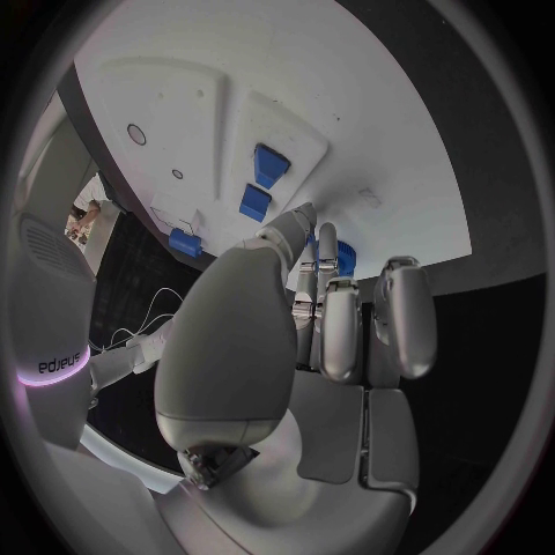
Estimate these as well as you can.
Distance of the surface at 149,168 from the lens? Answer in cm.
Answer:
It's about 12.1 centimetres away.
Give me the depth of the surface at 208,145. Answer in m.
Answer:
About 0.090 metres.
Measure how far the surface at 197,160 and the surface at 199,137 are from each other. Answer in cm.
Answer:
Around 2.3 centimetres, point to point.
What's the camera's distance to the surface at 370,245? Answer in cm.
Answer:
The camera is 15.0 centimetres from the surface at 370,245.
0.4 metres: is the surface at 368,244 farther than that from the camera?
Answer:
Nope.
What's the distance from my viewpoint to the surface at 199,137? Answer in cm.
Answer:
Somewhere near 8.4 centimetres.
